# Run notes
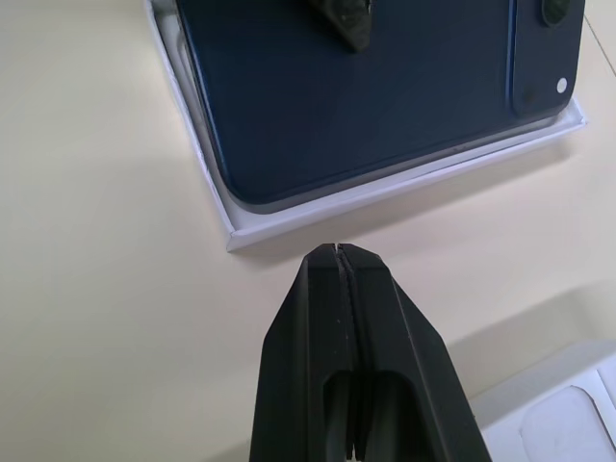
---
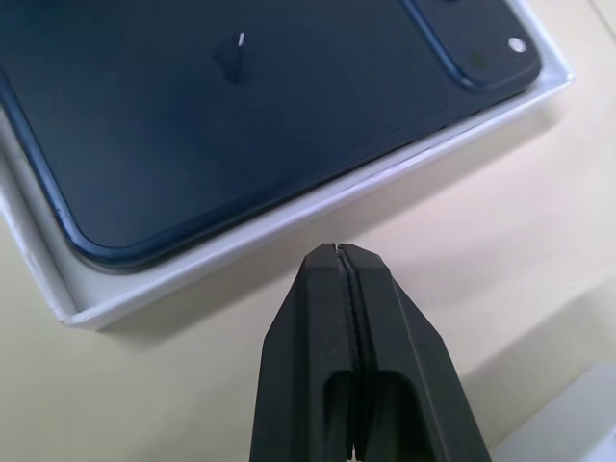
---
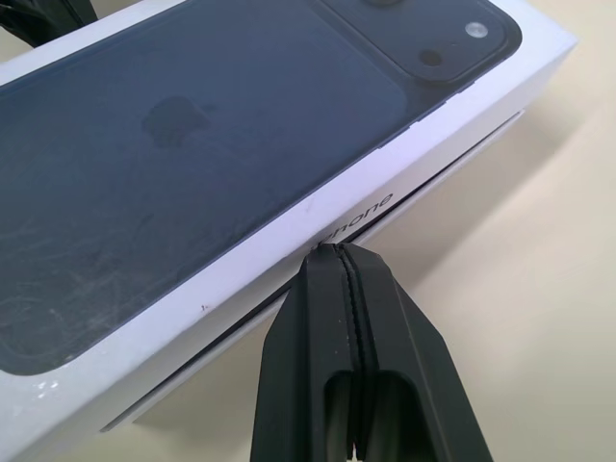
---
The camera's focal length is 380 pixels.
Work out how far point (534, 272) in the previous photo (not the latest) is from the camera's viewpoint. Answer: 14.4 cm
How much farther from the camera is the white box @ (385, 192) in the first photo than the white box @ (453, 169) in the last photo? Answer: 2.5 cm
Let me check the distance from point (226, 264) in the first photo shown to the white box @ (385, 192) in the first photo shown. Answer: 6.8 cm
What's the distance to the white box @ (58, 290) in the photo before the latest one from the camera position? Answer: 9.5 cm
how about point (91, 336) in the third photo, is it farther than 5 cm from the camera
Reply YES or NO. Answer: YES
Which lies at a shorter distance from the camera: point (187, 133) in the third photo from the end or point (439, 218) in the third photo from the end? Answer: point (187, 133) in the third photo from the end
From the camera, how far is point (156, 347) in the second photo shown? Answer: 11.5 cm
